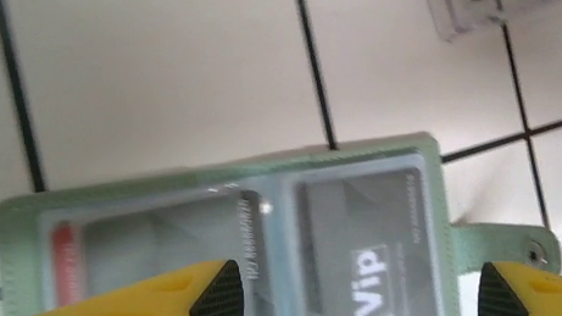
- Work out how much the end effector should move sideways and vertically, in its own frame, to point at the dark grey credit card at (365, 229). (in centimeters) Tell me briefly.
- Move the gripper 0.3 cm right and 5.2 cm down.
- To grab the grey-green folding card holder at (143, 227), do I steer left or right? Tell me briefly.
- Going by the photo, left.
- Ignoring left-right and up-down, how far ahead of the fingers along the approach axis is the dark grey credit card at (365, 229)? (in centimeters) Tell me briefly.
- 7.6 cm forward.
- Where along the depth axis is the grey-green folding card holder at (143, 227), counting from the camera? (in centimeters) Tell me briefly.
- It's roughly 15.1 cm from the lens.
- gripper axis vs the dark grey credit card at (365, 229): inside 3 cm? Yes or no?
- No
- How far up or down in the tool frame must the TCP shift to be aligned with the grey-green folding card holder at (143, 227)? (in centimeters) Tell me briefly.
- It's 2.9 cm down.
